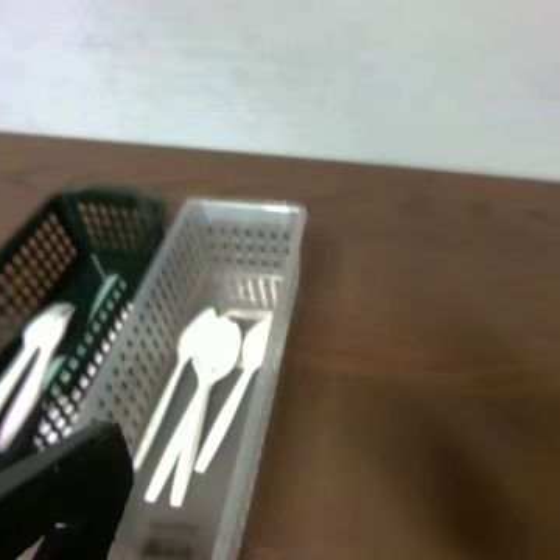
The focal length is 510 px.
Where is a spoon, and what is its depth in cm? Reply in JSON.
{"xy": [234, 399], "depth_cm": 44.5}
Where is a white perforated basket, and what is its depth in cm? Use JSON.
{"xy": [224, 266], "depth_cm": 55.0}
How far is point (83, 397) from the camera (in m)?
0.38
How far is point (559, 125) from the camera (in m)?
0.63
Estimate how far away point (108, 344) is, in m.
0.42
